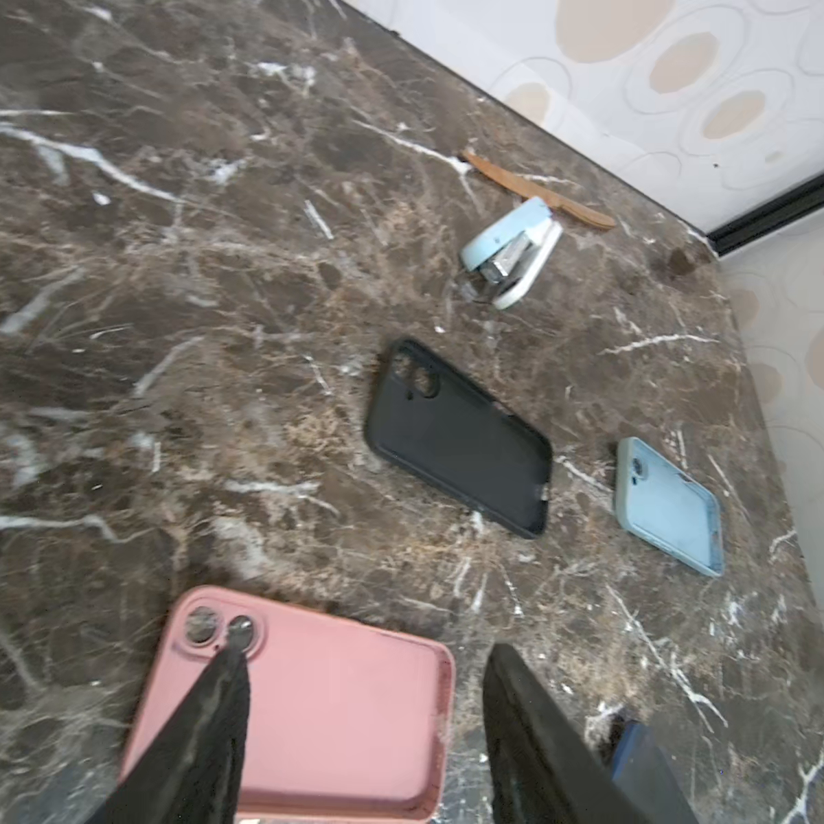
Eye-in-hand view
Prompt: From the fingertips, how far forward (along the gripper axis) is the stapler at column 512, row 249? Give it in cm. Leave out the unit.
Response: 30.0

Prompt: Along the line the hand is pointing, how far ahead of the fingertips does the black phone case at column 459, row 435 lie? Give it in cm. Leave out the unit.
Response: 19.8

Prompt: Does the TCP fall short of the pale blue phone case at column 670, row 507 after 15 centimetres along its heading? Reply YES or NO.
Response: YES

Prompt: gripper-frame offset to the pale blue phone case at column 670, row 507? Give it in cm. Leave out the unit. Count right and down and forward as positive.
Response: 27.7, 16.8, 26.7

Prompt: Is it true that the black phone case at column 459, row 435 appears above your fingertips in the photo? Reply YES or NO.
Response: YES

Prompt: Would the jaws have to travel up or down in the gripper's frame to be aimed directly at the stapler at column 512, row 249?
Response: up

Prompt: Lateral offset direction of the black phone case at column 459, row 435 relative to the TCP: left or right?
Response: right

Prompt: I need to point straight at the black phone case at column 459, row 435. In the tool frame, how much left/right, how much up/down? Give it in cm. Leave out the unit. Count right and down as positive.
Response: 6.5, 5.9

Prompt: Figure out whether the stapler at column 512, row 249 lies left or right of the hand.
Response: right

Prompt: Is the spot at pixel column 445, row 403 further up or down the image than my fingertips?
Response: up

